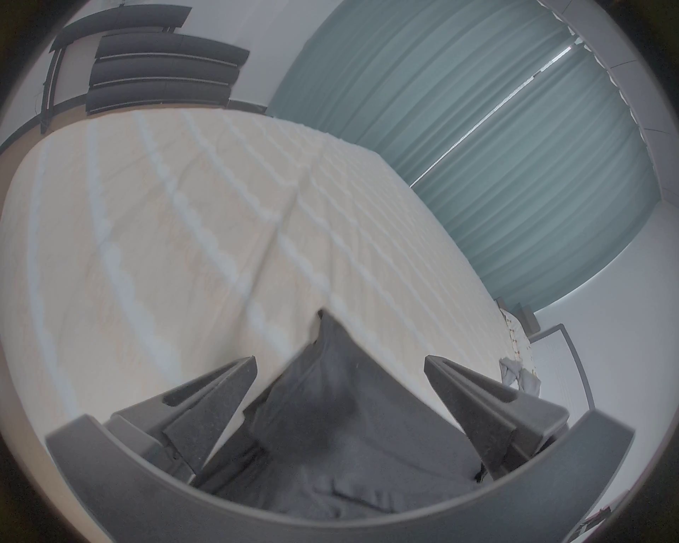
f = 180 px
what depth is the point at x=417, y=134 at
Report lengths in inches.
About 42.8 in
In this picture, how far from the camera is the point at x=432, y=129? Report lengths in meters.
About 1.023 m
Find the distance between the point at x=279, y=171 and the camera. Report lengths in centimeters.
About 26.6 cm
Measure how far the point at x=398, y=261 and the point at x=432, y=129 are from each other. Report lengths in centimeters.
About 133.7 cm
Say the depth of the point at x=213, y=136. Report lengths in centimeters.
About 21.0 cm
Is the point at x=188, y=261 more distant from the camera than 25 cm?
No
